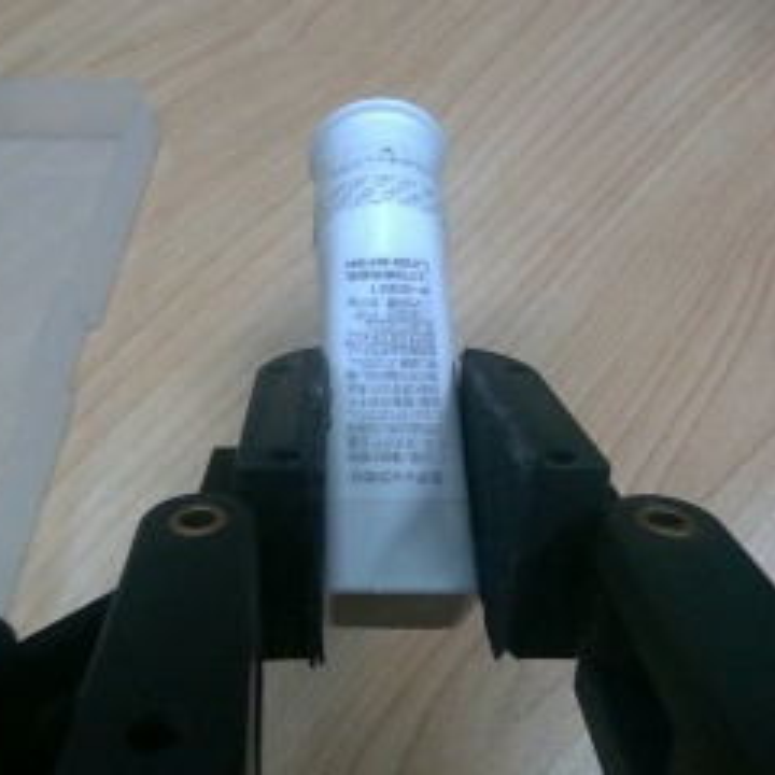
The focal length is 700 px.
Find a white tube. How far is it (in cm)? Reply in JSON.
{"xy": [398, 544], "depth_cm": 9.0}
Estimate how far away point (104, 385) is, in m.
0.177
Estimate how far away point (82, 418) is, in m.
0.173
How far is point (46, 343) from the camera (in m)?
0.183
